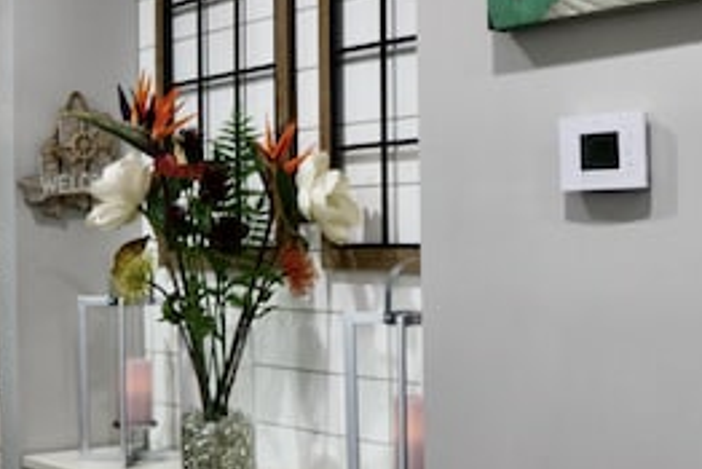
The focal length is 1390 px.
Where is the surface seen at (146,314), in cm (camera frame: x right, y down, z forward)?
(-51, 20, 353)

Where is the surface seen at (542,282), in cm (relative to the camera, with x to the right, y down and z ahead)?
(25, 6, 183)

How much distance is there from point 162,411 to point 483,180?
1.78 m

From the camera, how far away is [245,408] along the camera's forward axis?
314 cm

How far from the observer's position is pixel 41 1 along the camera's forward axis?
3.47 m

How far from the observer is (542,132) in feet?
6.02

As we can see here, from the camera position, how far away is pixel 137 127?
2.95m

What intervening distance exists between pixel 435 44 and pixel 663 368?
0.59 m

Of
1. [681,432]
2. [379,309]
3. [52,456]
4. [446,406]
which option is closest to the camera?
[681,432]

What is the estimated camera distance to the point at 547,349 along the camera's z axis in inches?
72.0

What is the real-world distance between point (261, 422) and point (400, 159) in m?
0.78

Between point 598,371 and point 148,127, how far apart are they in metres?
1.43

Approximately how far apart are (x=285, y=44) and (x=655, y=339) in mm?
1461

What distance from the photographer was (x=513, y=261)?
187cm

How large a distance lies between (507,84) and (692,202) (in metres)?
0.35

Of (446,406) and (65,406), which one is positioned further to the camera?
(65,406)

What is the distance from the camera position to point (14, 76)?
11.3 ft

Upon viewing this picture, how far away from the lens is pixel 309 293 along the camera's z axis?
2.91m

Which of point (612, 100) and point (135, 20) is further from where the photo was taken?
point (135, 20)

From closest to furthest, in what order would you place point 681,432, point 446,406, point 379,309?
point 681,432
point 446,406
point 379,309

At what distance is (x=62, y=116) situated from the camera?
3.48 metres

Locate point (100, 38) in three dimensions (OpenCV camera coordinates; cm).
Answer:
(-63, -50, 356)
